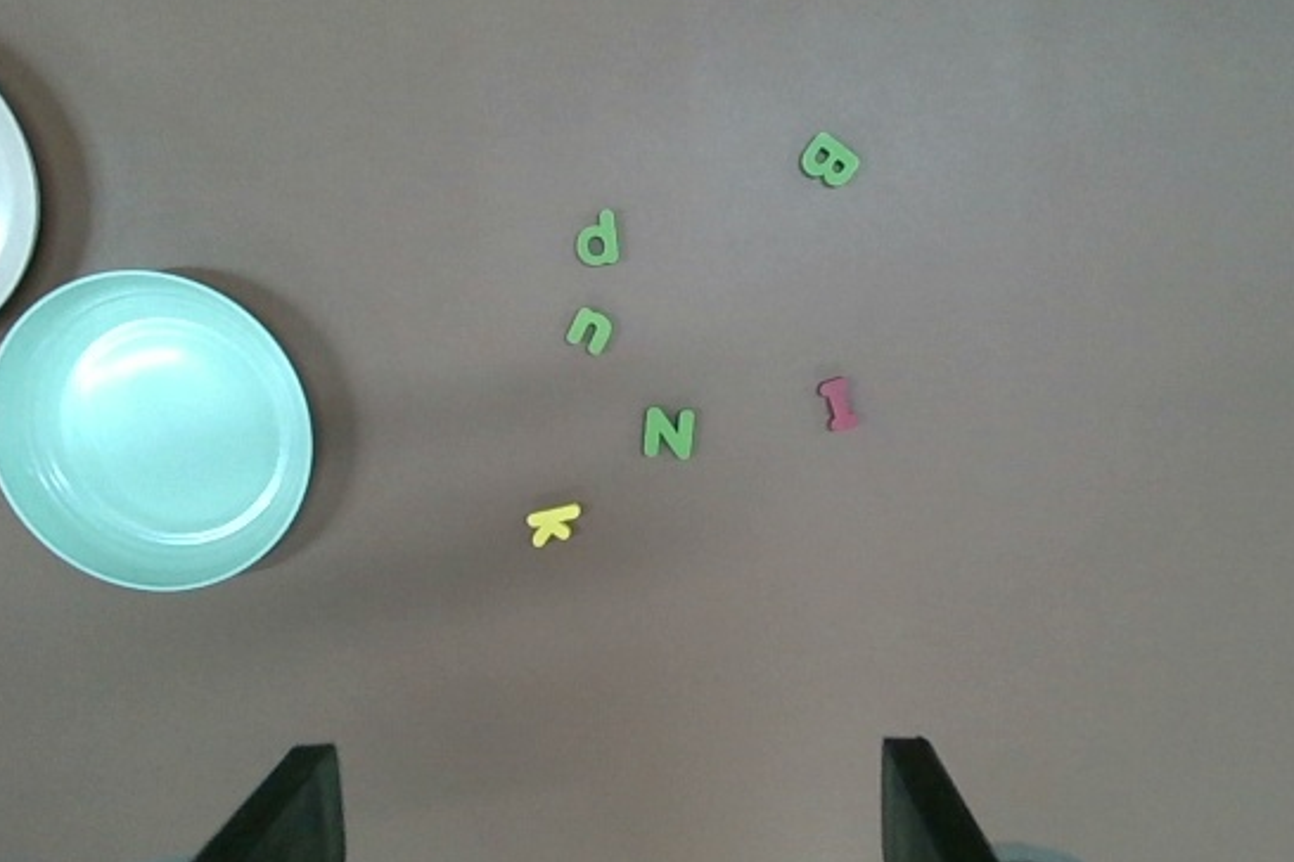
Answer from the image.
Input: Suppose the green plate @ [143, 403] gets nudged to the right in the picture; would it end up more centred?
Output: Yes
Input: For someone facing the lens head-on, which arm, right or left, could reach the green plate @ [143, 403] without crossing their body?
Output: Right
